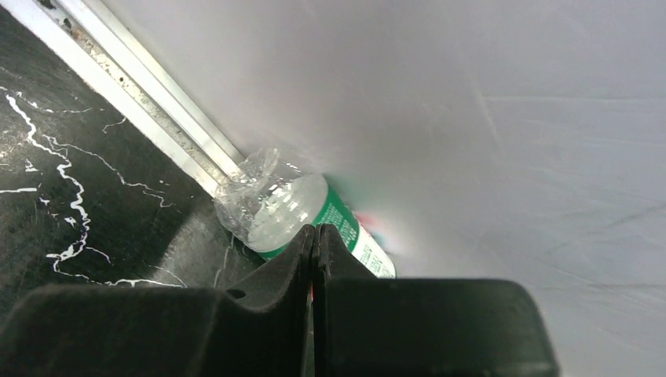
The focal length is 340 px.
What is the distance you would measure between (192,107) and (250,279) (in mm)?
155

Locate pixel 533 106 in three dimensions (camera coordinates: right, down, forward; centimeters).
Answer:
(6.5, -2.8, 11.0)

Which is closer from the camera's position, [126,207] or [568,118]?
[568,118]

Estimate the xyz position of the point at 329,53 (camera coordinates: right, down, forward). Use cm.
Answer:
(-0.2, -5.6, 13.6)

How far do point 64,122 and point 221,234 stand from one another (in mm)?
100

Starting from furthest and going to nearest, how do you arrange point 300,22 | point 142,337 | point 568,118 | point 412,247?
point 412,247
point 300,22
point 568,118
point 142,337

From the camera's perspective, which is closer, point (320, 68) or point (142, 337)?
point (142, 337)

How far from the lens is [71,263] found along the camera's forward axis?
165 mm

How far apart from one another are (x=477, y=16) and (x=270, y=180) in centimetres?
12.9

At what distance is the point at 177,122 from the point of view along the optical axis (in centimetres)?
20.0

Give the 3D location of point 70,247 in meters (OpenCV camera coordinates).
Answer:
(-0.128, 0.027, 0.164)

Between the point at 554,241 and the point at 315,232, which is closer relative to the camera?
the point at 315,232

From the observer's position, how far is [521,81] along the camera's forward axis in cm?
10.6

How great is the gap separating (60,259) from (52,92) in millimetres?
80

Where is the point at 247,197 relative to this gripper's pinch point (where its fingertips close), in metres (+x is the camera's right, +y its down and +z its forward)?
(-0.039, -0.014, 0.039)

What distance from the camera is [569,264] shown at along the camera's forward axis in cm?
16.5

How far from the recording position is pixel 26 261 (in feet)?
0.50

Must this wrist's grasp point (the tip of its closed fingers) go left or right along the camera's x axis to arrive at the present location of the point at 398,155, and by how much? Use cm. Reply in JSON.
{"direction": "right", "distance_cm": 4.0}

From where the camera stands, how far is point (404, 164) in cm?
16.9

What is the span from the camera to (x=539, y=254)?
17.2 cm

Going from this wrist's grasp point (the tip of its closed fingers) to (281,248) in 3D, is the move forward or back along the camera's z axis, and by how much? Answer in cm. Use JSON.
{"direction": "forward", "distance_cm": 4.2}

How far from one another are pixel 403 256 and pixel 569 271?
0.11m

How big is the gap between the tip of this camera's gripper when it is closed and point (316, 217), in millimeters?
39

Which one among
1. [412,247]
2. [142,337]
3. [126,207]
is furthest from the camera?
[412,247]

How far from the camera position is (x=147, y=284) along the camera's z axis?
18.7 cm

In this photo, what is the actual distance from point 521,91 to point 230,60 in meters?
0.13

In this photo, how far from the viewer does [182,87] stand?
8.07 inches
